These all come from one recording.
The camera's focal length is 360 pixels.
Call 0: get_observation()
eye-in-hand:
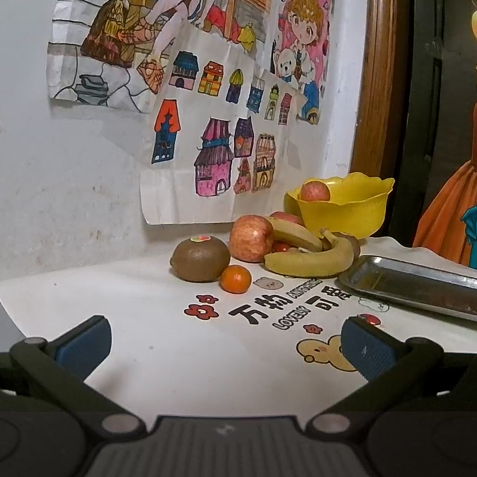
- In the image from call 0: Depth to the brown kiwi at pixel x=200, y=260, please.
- 38.6 centimetres
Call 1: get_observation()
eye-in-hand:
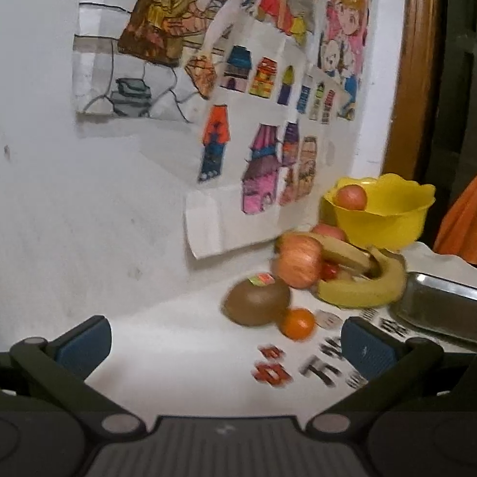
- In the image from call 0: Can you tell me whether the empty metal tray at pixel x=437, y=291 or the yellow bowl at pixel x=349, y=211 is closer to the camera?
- the empty metal tray
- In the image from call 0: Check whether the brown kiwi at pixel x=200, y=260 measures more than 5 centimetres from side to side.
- yes
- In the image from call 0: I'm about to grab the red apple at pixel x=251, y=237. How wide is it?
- 6.3 centimetres
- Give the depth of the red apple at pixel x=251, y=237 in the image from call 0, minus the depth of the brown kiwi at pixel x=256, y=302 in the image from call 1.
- 15.5 centimetres
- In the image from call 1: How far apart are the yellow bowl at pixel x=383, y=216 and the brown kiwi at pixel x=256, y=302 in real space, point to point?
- 34.6 centimetres
